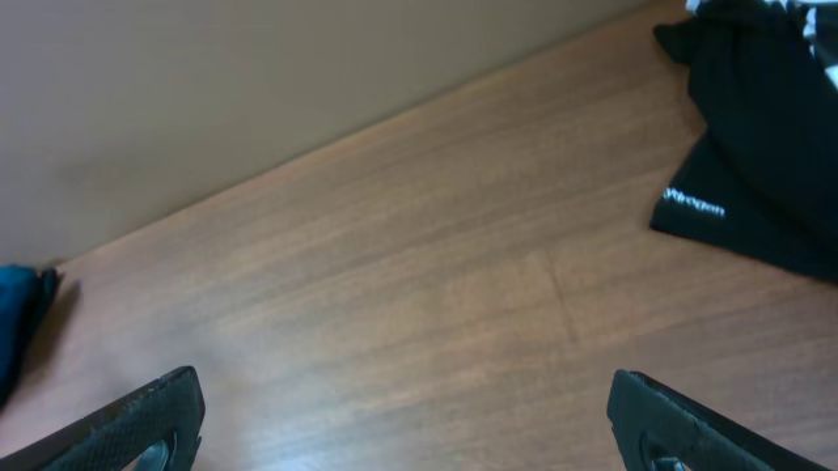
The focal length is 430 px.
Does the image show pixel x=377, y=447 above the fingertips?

no

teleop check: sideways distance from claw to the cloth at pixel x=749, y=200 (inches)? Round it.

10 inches right

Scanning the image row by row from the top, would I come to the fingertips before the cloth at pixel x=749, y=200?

no

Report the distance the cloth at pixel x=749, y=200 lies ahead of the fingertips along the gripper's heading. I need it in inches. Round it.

9 inches

